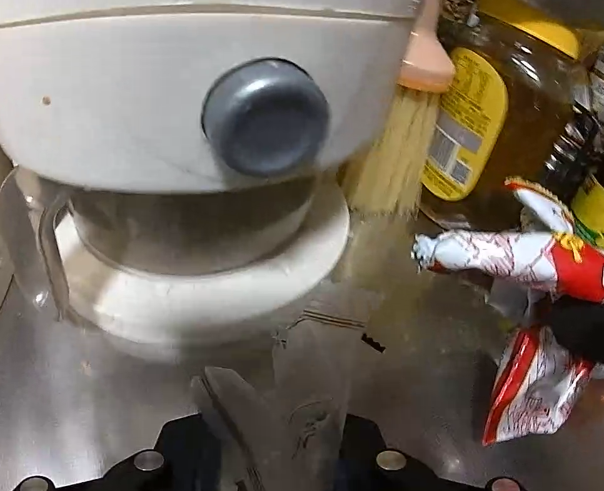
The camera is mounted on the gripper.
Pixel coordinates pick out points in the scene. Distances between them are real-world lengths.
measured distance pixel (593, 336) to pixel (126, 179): 136 mm
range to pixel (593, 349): 91 mm
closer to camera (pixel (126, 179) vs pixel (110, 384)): Pixel (126, 179)
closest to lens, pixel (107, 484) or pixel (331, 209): Pixel (107, 484)
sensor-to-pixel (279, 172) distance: 81 mm
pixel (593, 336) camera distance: 91 mm
